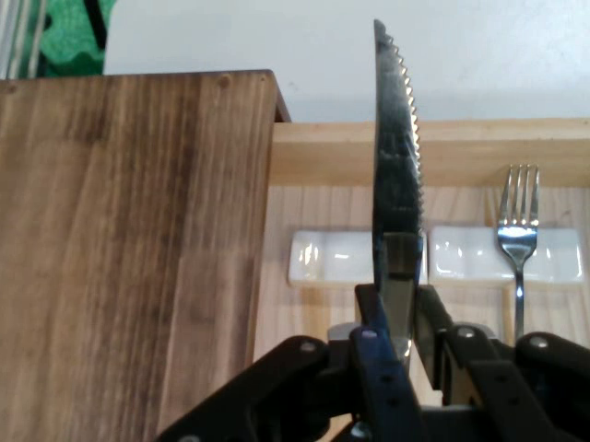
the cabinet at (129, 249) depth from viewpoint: 36 centimeters
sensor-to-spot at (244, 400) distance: 11 centimeters
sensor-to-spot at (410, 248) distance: 17 centimeters
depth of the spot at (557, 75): 48 centimeters
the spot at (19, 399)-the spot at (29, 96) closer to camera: the spot at (19, 399)
